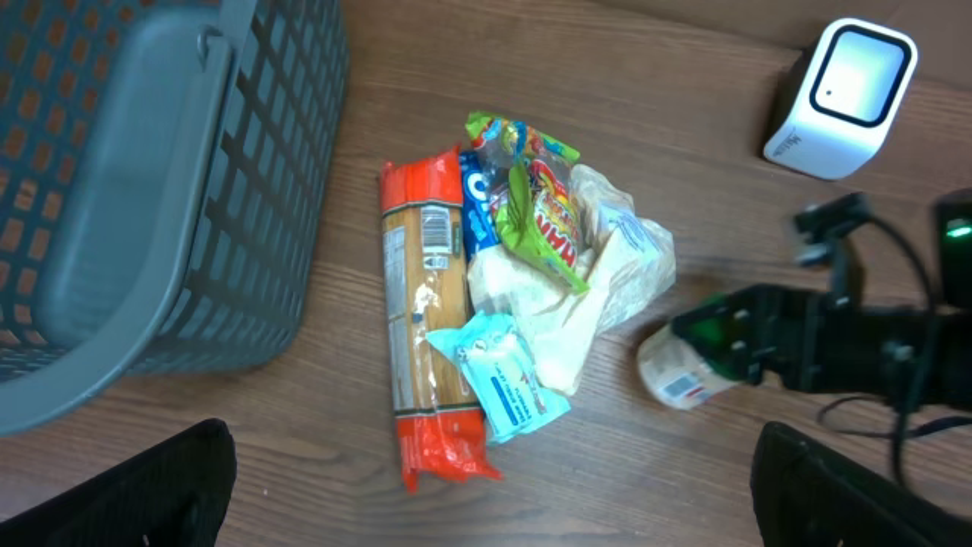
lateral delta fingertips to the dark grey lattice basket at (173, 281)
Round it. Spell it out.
Left by five inches
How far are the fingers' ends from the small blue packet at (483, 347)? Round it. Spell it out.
Twelve inches
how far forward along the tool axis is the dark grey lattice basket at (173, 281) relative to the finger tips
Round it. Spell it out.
Five inches
